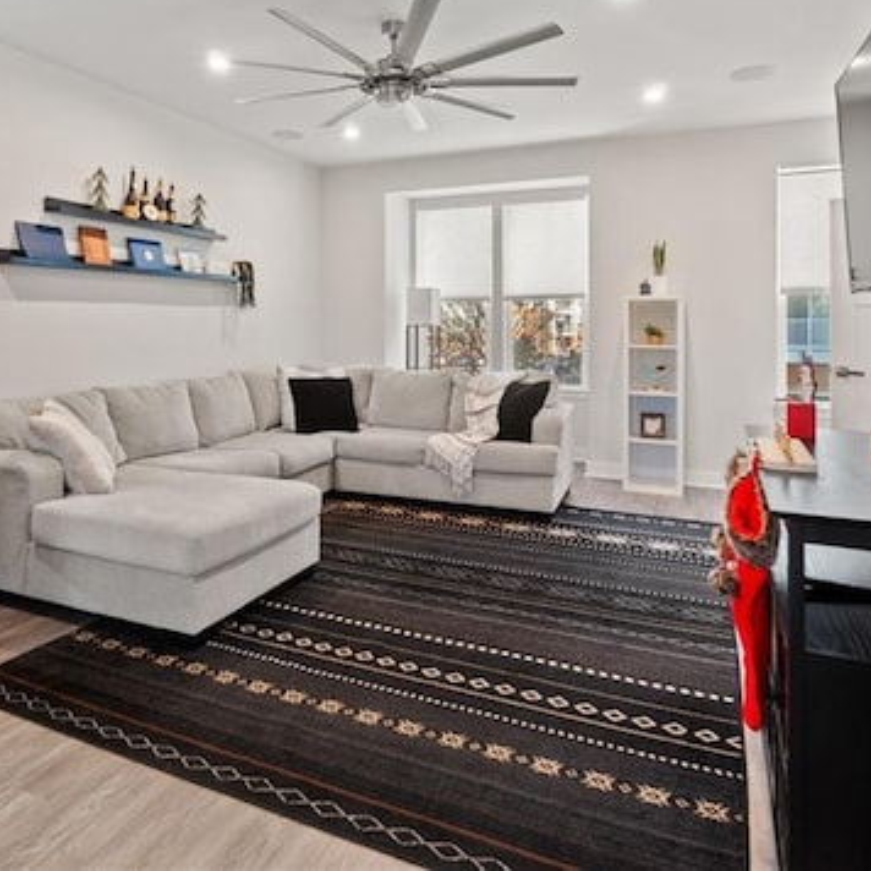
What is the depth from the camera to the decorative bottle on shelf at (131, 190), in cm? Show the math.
Edges: (132, 166), (132, 219)
Actual span parallel to the image plane ≈ 34.1 cm
Span in the image = 219 - 166 = 53 px
Focal length ≈ 690 px
Depth = focal length * actual span / span in the image = 690 * 34.1 / 53 = 443.9 cm
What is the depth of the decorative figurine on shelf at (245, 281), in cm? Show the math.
Edges: (242, 259), (246, 308)
Actual span parallel to the image plane ≈ 39.3 cm
Span in the image = sqrt((246 - 242)^2 + (308 - 259)^2) = 49 px
Depth = focal length * actual span / span in the image = 690 * 39.3 / 49 = 553.4 cm
